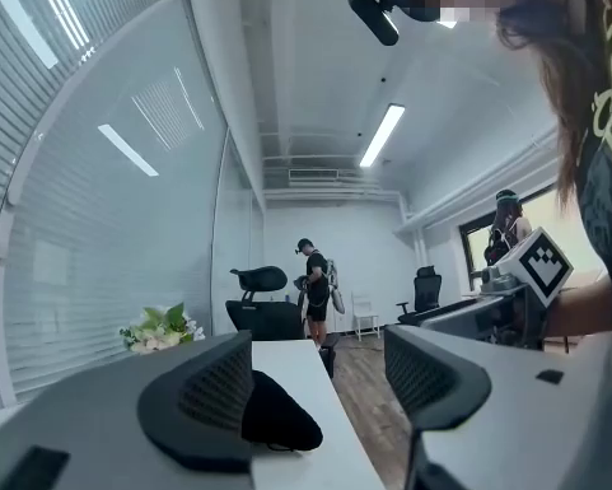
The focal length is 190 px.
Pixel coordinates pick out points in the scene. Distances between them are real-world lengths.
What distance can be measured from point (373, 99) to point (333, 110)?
601 mm

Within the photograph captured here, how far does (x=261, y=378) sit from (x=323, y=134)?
3.345 metres

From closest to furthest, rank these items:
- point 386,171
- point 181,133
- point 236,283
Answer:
point 181,133 → point 236,283 → point 386,171

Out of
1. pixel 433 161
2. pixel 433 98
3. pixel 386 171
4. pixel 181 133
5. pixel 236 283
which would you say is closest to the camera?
pixel 181 133

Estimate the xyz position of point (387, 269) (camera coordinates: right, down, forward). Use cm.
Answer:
(163.2, 50.2, 365.3)

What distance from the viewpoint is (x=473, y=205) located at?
231.2 cm

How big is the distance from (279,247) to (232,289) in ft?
6.760

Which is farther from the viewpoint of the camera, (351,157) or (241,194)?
(351,157)

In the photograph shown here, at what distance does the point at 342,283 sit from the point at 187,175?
10.371 ft

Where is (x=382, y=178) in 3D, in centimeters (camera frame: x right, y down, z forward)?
(161.1, -139.2, 370.8)

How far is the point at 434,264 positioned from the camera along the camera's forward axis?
3.297 m

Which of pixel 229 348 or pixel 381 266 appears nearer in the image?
pixel 229 348

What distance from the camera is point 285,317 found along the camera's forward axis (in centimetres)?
96.4

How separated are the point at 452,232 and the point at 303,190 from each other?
285.7 cm

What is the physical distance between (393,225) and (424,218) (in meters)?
0.829

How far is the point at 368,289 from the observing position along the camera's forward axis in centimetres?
355.0

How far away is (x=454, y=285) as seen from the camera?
276.8 centimetres

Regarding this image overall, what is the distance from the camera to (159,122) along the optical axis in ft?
1.976

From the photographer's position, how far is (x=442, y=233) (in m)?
3.099

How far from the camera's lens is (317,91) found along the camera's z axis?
2.121 m

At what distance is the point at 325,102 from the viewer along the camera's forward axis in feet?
7.563

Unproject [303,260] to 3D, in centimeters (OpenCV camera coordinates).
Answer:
(-4.9, 29.0, 358.6)

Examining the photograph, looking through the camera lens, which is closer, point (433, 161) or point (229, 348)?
point (229, 348)
